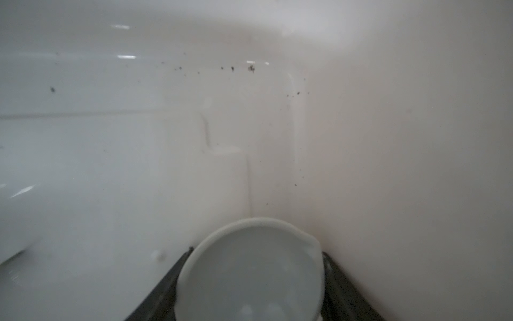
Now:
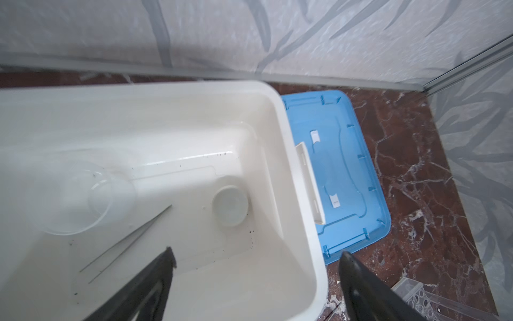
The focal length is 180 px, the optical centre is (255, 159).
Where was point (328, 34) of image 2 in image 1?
out of view
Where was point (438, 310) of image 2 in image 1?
out of view
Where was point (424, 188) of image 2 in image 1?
out of view
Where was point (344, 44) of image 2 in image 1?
out of view
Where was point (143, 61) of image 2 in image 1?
out of view
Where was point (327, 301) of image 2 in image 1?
out of view
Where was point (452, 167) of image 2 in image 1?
out of view
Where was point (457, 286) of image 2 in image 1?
out of view
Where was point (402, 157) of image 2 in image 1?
out of view
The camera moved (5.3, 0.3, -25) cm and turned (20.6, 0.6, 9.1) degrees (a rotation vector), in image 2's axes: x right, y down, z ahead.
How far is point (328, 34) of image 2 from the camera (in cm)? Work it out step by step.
Match in image 1: out of view, so can't triangulate
Estimated depth: about 37.2 cm
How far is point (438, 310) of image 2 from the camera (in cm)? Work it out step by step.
Match in image 1: out of view, so can't triangulate
Estimated depth: about 41.2 cm
